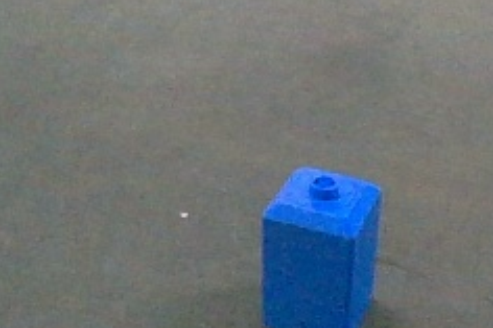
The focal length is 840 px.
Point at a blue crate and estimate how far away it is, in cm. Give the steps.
Position in the image: (320, 226)
Edge pixels: (263, 254), (375, 262)
Size in pixels = sqrt((375 - 263)**2 + (262 - 254)**2) = 112 px
True size ~ 5.4 cm
Depth = focal length * true size / size in pixels = 840 * 5.4 / 112 = 40.5 cm
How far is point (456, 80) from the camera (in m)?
0.686
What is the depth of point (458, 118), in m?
0.623
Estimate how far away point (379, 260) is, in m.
0.462
